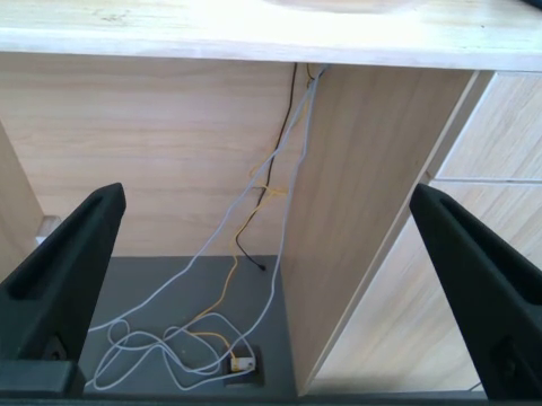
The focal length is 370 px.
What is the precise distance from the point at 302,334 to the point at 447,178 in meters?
0.692

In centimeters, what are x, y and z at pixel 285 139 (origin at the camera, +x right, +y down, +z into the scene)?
(3.7, -16.2, 98.4)

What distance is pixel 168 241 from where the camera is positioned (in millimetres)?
1258

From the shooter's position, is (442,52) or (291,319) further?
(291,319)

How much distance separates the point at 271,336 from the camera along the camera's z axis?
1162mm

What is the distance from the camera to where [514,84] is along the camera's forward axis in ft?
1.147

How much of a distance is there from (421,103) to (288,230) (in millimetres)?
765

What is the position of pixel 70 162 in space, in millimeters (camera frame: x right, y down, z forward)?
(-539, -108, 996)

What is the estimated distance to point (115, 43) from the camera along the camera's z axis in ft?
0.876

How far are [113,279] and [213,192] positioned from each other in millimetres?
471

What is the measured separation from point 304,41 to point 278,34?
0.021 meters

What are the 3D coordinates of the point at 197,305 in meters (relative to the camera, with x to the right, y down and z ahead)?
(-0.235, 0.327, 1.200)

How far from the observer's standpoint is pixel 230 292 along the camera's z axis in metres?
1.238

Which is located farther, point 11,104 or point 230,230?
point 230,230

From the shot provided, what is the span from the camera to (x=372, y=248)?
22.58 inches

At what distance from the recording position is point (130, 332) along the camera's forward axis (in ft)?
3.682

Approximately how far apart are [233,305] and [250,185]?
40.0 cm

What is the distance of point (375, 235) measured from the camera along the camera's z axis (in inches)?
22.01

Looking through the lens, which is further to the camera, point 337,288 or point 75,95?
point 75,95

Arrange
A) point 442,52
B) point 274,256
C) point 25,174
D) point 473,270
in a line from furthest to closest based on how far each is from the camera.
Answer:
1. point 274,256
2. point 25,174
3. point 442,52
4. point 473,270

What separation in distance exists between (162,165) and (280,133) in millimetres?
333

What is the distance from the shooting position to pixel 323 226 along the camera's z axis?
0.809 metres

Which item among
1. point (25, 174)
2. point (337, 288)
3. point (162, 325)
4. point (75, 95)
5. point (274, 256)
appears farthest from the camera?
point (274, 256)
